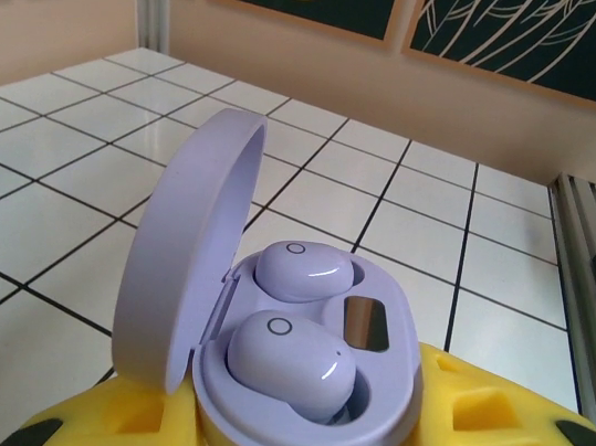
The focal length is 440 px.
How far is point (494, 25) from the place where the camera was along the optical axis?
1.968 ft

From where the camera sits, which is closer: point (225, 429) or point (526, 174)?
point (225, 429)

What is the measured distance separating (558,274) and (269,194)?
1.022 feet

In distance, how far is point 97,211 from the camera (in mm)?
396

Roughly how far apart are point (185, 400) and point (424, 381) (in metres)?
0.038

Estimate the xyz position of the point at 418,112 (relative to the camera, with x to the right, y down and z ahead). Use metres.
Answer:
(0.192, -0.177, 0.695)

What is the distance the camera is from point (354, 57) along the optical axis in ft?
2.268

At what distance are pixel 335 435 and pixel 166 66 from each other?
2.428ft

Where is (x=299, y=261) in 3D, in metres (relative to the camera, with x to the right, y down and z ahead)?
(0.000, 0.008, 0.091)

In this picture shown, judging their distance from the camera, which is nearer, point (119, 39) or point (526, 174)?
point (526, 174)

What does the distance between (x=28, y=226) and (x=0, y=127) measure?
186 millimetres

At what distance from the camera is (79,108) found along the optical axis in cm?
54.3

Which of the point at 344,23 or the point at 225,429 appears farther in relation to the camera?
the point at 344,23

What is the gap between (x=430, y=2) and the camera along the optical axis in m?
0.615

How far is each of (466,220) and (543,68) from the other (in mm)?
278

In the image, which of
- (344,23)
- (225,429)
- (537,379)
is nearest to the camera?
(225,429)

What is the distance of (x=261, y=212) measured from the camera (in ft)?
1.448

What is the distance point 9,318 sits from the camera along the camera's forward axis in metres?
0.292

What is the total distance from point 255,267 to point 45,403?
23.0cm

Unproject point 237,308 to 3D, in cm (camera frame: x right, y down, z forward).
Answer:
(-1.2, 1.7, 8.5)

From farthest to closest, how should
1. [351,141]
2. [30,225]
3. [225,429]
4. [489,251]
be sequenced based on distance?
[351,141] → [489,251] → [30,225] → [225,429]

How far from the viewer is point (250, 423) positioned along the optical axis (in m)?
0.063

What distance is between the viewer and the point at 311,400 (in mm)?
66
